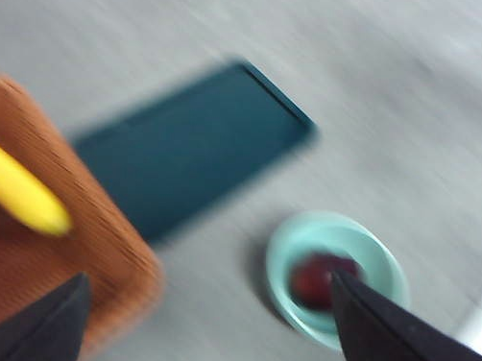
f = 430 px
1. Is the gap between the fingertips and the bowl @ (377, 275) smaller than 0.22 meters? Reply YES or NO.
NO
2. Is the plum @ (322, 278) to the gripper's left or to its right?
Pretty sure it's right.
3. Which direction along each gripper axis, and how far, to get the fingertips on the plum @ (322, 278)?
Go 0.096 meters to the right, 0.145 meters down and 0.223 meters forward.
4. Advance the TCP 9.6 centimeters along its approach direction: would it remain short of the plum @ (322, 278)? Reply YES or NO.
YES
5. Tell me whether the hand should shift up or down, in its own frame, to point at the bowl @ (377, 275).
Go down.
